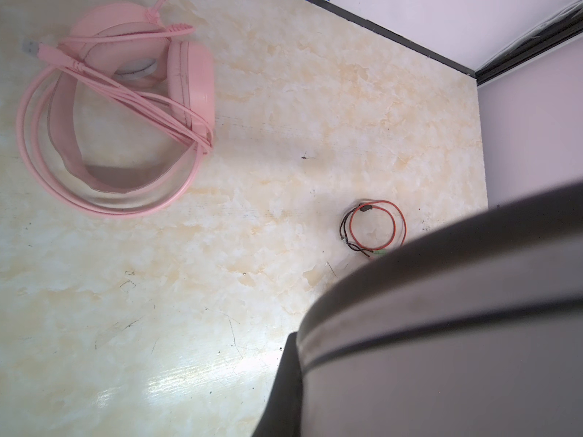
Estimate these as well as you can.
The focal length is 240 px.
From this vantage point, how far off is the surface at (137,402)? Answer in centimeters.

The depth is 32.0 cm.

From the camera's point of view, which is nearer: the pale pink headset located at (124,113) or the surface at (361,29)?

Going with the pale pink headset located at (124,113).

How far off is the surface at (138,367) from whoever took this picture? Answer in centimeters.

Estimated at 32.2 cm.

